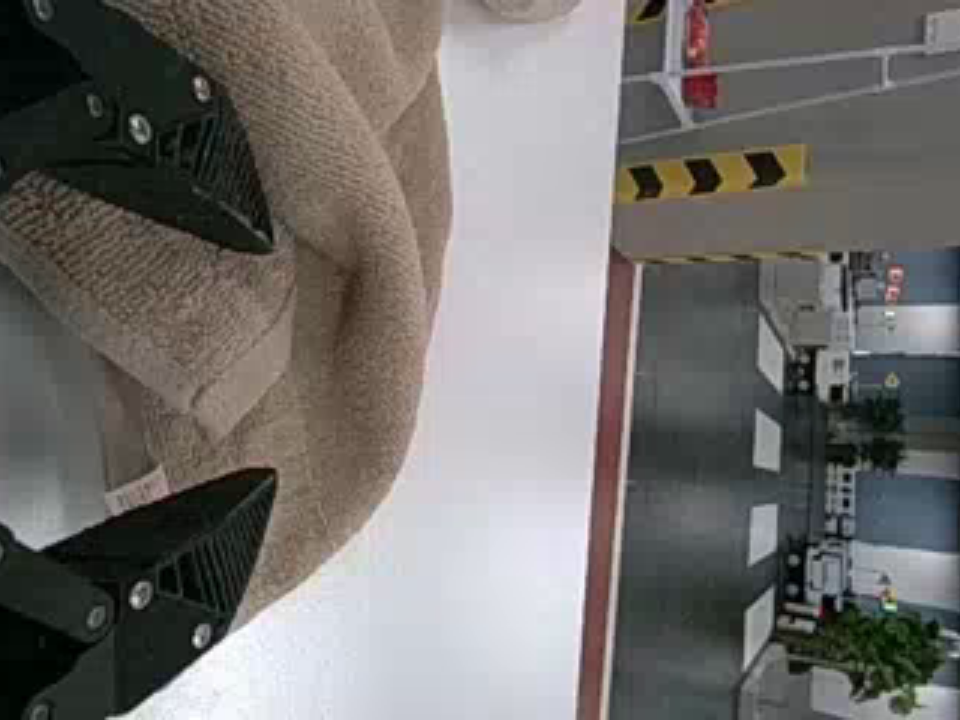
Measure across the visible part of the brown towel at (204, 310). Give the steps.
Real size ≈ 11.0 cm
Edge pixels: (52, 310), (433, 310)
Size in pixels = 433 - 52 = 381 px
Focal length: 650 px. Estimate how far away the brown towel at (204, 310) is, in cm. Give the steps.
Distance = focal length × real size / size in pixels = 650 × 11.0 / 381 = 18.8 cm
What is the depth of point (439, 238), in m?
0.288
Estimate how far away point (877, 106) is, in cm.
183.9
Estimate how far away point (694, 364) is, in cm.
412.2
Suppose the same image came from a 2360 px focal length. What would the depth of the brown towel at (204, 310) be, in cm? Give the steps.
Distance = focal length × real size / size in pixels = 2360 × 11.0 / 381 = 68.1 cm
